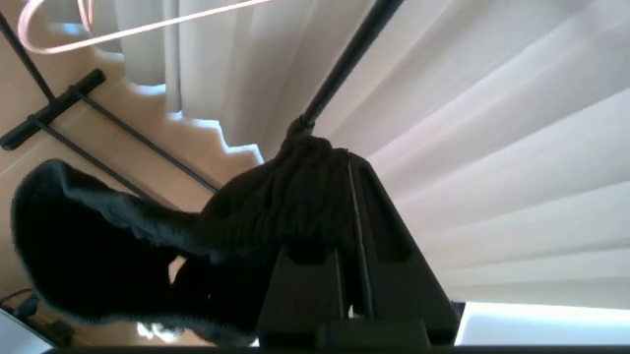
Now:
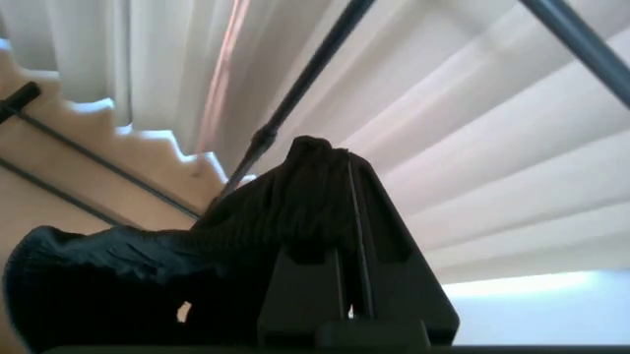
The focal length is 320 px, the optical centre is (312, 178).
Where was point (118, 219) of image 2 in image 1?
[162, 202]
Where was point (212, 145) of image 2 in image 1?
[254, 136]
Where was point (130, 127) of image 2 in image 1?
[180, 114]
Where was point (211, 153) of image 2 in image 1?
[254, 146]
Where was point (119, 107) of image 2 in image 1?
[170, 94]
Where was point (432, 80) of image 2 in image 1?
[503, 71]
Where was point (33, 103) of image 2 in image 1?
[98, 89]
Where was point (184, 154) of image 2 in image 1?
[229, 145]
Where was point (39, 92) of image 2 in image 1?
[104, 79]
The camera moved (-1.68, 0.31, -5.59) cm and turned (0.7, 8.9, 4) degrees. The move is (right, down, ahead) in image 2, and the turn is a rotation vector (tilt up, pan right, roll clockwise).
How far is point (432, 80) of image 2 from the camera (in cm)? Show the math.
Same point in image 1: (503, 71)
Lens distortion: small
Corrected for the turn = (503, 71) rotated by (-0.7, -8.9, -4) degrees = (433, 73)
Disparity in y = 73 - 80 = -7 px, too small to triangulate
Depth by eye ≈ 61.8 cm
